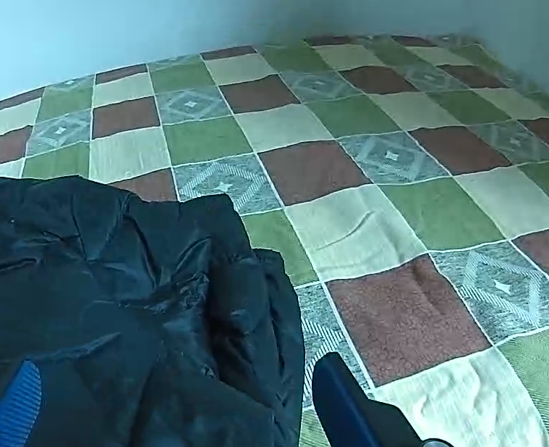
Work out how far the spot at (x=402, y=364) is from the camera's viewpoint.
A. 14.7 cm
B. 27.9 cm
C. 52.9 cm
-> B
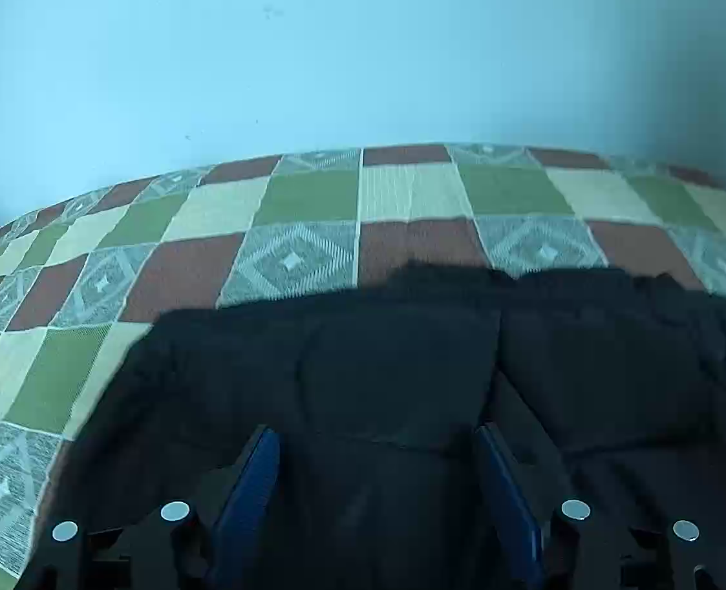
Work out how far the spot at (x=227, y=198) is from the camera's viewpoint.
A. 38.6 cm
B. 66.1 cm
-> A
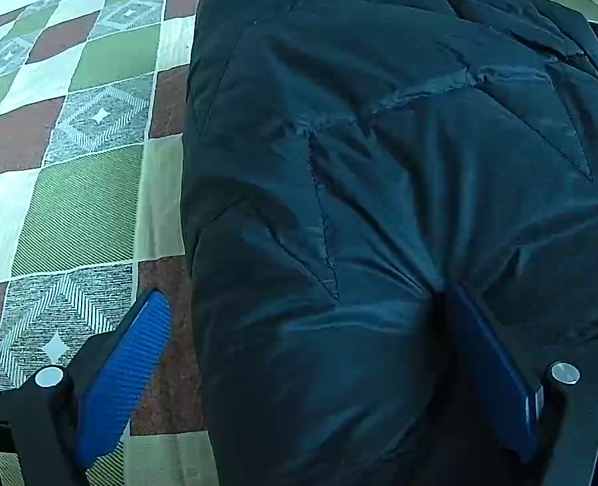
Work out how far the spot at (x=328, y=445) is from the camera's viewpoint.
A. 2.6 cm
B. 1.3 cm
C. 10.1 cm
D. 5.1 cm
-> C
